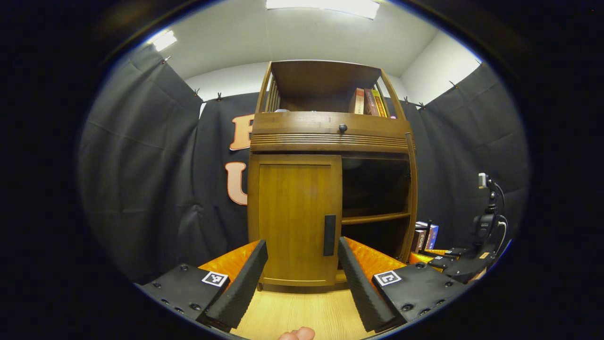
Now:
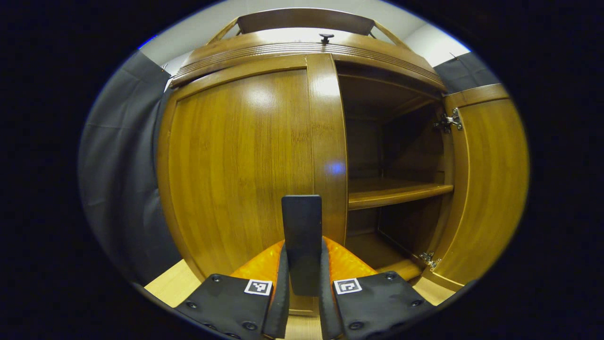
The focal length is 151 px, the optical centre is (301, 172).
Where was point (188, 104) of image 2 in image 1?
[270, 169]
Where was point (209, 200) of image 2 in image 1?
[285, 218]
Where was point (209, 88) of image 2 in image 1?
[284, 164]
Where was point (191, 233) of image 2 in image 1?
[266, 236]
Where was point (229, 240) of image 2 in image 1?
[291, 237]
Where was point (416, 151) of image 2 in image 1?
[395, 191]
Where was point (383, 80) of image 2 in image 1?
[371, 158]
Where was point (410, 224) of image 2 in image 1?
[391, 237]
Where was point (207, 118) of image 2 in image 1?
[285, 181]
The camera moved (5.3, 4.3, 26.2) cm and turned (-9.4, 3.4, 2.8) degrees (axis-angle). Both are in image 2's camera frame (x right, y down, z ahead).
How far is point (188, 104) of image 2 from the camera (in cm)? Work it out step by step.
Same point in image 1: (270, 169)
Lens distortion: too large to triangulate
Estimated depth ≈ 16.4 cm
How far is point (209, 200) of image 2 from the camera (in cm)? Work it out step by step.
Same point in image 1: (285, 218)
Lens distortion: too large to triangulate
Estimated depth ≈ 16.6 cm
